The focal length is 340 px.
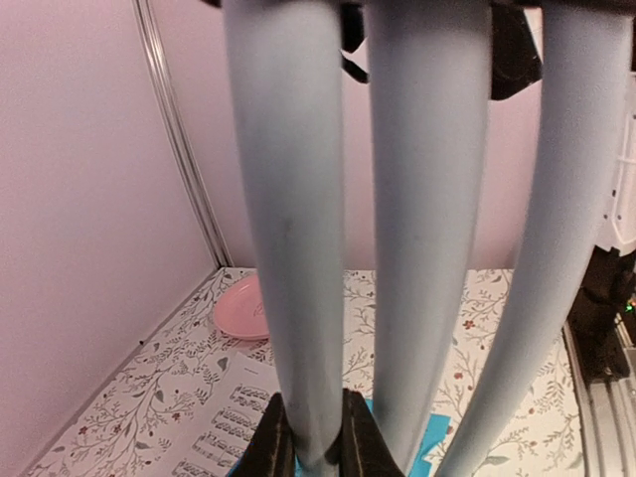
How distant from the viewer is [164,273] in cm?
68.8

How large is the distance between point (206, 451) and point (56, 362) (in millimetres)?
322

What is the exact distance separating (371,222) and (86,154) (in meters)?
0.559

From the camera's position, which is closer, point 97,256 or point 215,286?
point 97,256

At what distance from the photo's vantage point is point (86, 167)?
0.519m

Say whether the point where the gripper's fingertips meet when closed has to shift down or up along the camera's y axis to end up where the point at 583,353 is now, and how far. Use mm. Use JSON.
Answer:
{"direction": "down", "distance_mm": 106}

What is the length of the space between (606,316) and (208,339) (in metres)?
0.628

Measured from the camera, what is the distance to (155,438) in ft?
1.241

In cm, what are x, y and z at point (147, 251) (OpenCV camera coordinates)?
(-35.0, 3.7, 64.9)

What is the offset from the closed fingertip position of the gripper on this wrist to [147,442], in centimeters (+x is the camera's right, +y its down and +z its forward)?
(-23.5, 24.0, 27.9)

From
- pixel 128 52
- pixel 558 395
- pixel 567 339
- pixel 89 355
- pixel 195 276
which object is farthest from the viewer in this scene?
pixel 195 276

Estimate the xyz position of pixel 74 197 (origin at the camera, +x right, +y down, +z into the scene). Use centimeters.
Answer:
(-42.8, -6.6, 49.6)

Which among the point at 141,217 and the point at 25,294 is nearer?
the point at 25,294

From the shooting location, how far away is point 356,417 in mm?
72

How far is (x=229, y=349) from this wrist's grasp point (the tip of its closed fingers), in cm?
48.3

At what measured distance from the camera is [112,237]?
57.2 centimetres

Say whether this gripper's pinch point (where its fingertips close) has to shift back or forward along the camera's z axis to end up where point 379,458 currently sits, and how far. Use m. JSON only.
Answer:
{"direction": "back", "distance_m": 0.035}

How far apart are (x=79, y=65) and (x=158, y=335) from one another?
0.549m

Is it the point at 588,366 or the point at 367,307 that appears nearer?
the point at 588,366

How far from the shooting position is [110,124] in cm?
56.0

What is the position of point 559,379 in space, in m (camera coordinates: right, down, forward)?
(0.305, 0.181, 0.320)

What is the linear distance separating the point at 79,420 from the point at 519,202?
0.856 m

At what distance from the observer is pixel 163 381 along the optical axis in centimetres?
48.3

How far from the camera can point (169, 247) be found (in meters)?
0.706

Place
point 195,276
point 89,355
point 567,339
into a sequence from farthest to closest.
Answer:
1. point 195,276
2. point 89,355
3. point 567,339

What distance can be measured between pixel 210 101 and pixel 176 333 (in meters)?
0.476

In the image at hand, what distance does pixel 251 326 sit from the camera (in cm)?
56.7
